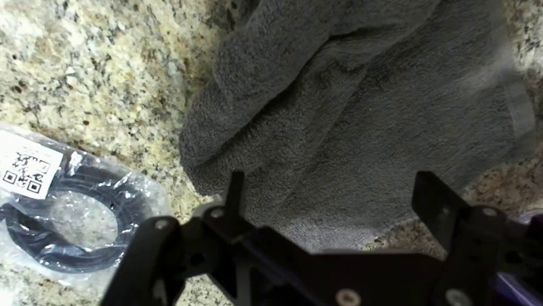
depth of pixel (162, 290)
Use cm. 8.2 centimetres
Where in the image do you see the bagged coil, and how far from the camera (in cm)? It may not be in the frame, in which case answer "can't see it". (127, 208), 31.0 centimetres
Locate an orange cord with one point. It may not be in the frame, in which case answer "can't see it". can't see it
Estimate how far from the lens pixel (69, 58) is. Use cm. 26.7 centimetres
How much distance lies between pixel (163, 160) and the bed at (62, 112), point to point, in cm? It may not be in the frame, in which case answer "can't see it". can't see it
Give me the direct distance from the counter at (106, 72) to pixel (208, 44). Use cm. It may not be in the frame, in which case answer "can't see it". 9.4 centimetres
Where in the image can you see the towel? It may not be in the frame, in which case answer "can't see it". (373, 124)
